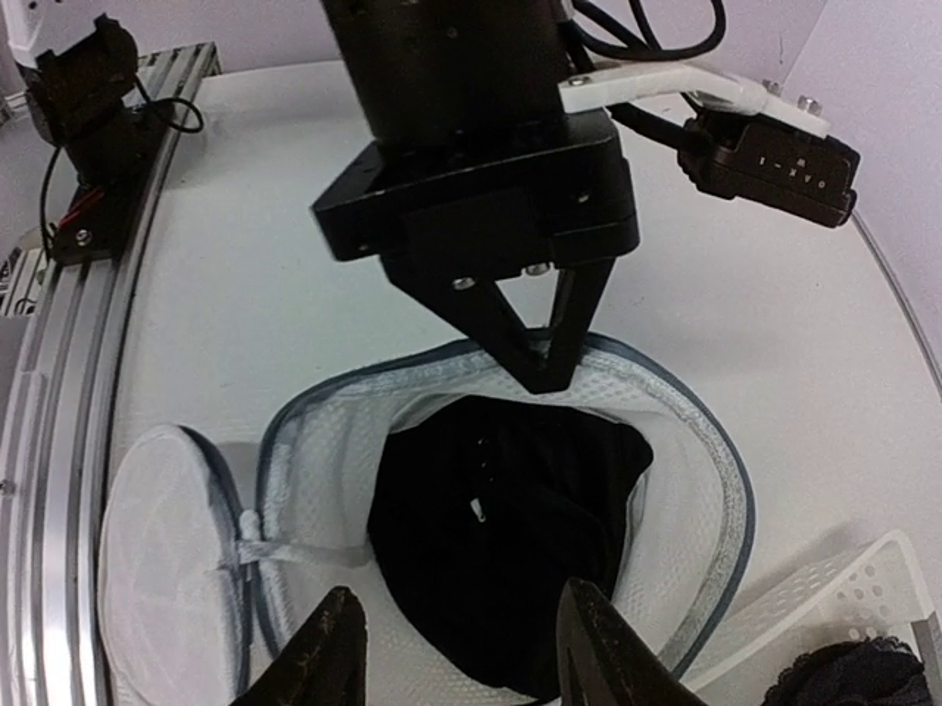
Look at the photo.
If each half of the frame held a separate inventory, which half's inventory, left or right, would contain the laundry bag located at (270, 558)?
left
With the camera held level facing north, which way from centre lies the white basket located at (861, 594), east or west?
east
